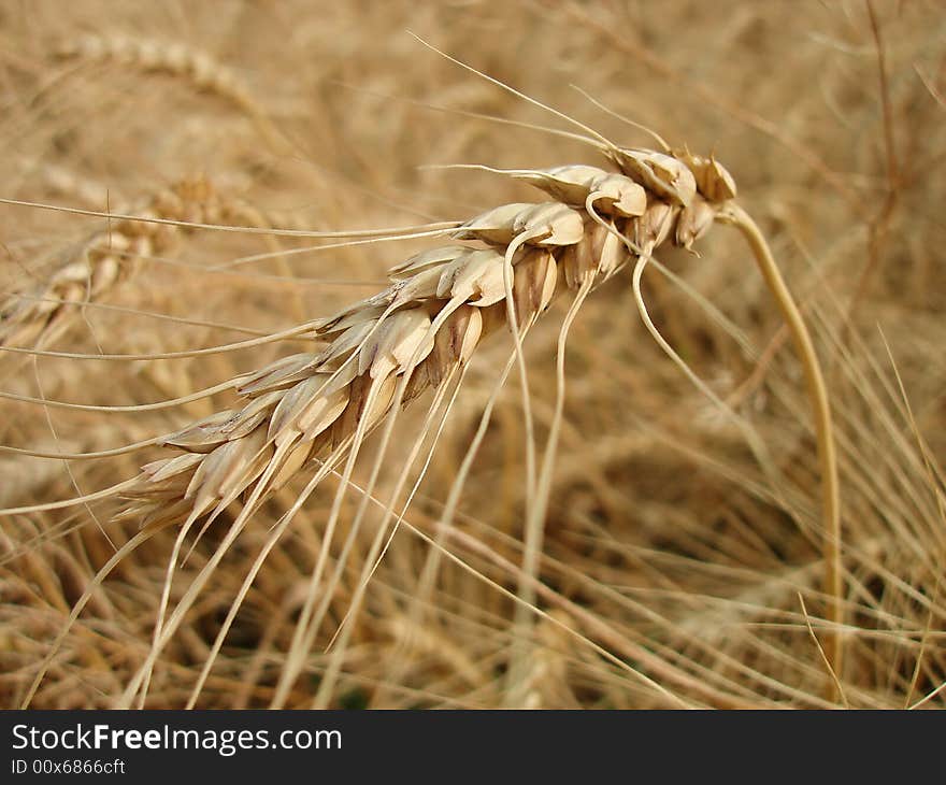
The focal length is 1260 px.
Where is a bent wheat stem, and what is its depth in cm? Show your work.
Pixel: (820, 430)
Opposite edges: (739, 207), (837, 697)
Apparent size = sqrt((837 - 739)^2 + (697 - 207)^2) = 500 px
Physical size ≈ 6.7 cm
Depth = focal length * physical size / apparent size = 1260 * 6.7 / 500 = 16.9 cm
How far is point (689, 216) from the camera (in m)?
0.15
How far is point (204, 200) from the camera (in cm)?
19.3
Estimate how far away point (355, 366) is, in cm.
12.9
